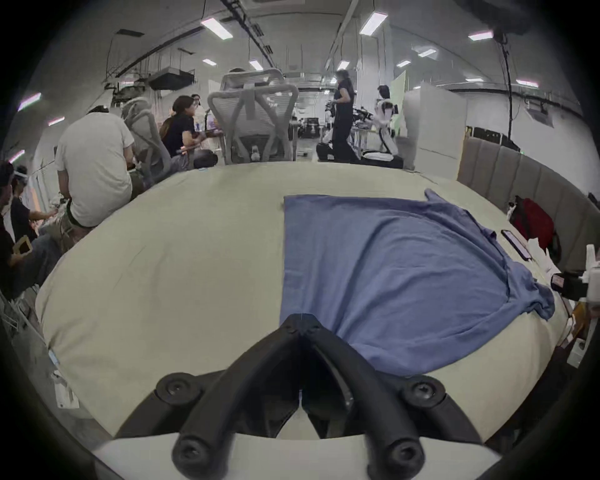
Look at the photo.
Q1. How much distance separates the camera from pixel (196,217)?
A1. about 414 mm

Q2. How much distance separates the camera from pixel (394,287)?
A2. about 221 mm

Q3. How much distance separates the camera from pixel (378,226)?
A3. about 346 mm

Q4. How much distance separates the camera from pixel (345,264)?
A4. about 266 mm

Q5. How much distance separates the camera from pixel (393,213)?
A5. about 398 mm

Q6. How much distance separates the camera from pixel (374,284)?
A6. about 228 mm

Q7. Determine whether pixel (155,172) is located at a distance greater than 500 mm from the camera.
A7. yes

Q8. Give the 3D distance separating pixel (393,213) and pixel (378,226).
A8. about 93 mm

